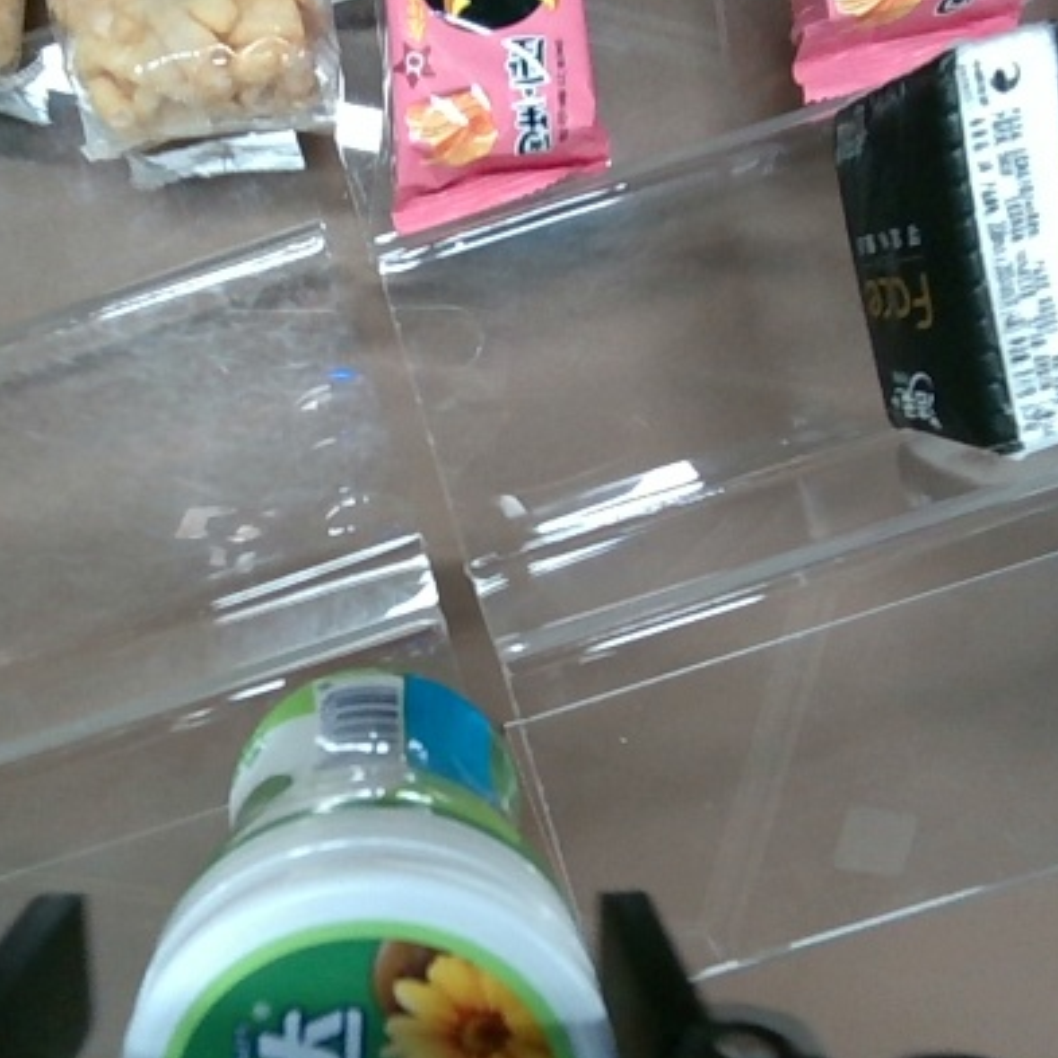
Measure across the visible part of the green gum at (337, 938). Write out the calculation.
Actual size ≈ 4.6 cm
Edges: (160, 938), (580, 938)
Apparent size = 580 − 160 = 420 px
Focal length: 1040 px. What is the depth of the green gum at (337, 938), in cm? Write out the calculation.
Depth = focal length × actual size / apparent size = 1040 × 4.6 / 420 = 11.4 cm
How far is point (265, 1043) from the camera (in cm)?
10.8
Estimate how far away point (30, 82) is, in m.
0.290
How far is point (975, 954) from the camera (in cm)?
36.9
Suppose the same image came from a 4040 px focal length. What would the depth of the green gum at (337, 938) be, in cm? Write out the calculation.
Depth = focal length × actual size / apparent size = 4040 × 4.6 / 420 = 44.2 cm
